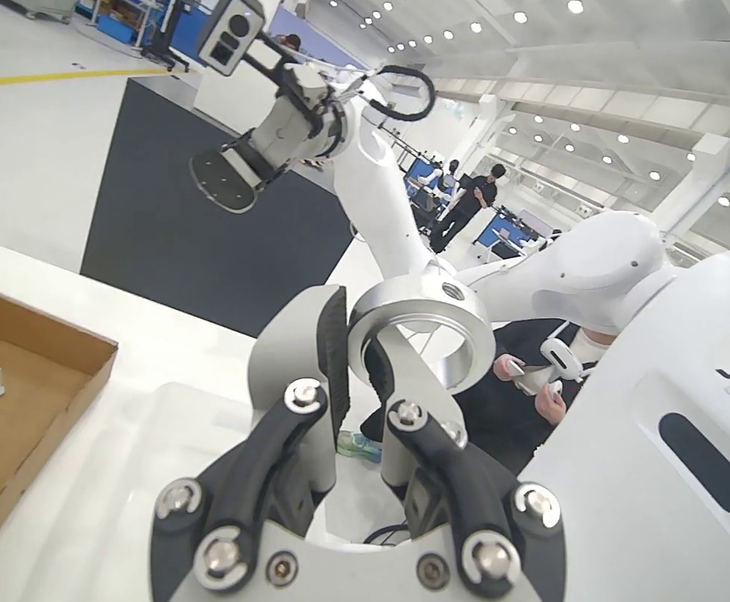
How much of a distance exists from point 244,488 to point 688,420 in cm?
28.0

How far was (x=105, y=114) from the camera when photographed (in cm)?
304.9

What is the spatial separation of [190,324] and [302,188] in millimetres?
649

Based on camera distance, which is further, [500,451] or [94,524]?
[500,451]

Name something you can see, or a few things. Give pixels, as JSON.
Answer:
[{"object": "metal ring", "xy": [400, 298]}]

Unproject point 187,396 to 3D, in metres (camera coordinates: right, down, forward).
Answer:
(-0.215, 0.115, 0.414)

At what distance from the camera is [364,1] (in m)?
6.672

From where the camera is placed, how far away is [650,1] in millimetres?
3950

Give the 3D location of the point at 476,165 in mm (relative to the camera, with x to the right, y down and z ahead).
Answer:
(2152, -2622, 6989)

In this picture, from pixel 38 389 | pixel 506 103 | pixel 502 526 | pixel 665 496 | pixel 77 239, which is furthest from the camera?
pixel 506 103

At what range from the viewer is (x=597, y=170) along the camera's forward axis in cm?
646.9

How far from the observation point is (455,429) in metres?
0.086

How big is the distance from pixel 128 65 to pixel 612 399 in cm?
617.7

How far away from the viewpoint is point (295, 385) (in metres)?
0.088

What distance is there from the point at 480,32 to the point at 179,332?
28.696 ft

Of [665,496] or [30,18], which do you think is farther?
[30,18]

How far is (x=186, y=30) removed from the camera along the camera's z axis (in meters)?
5.378

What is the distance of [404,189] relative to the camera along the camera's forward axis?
1.686 feet
